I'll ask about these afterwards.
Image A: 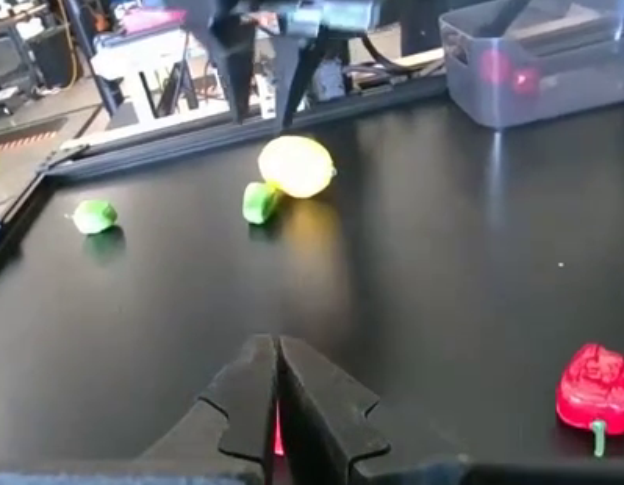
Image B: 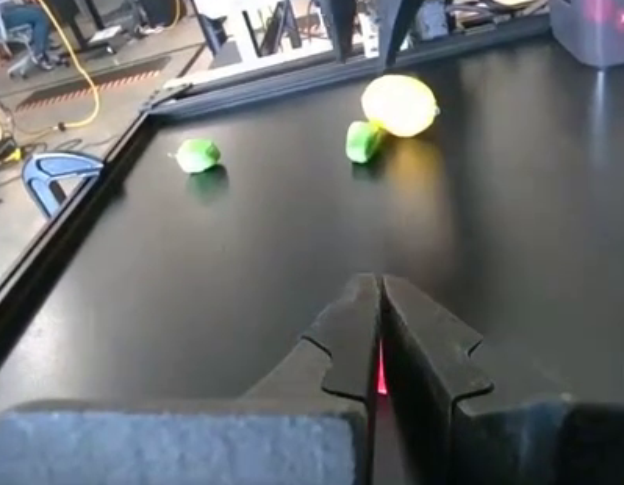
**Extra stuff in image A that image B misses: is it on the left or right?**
right

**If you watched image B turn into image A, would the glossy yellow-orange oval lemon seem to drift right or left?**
left

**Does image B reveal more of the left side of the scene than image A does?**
yes

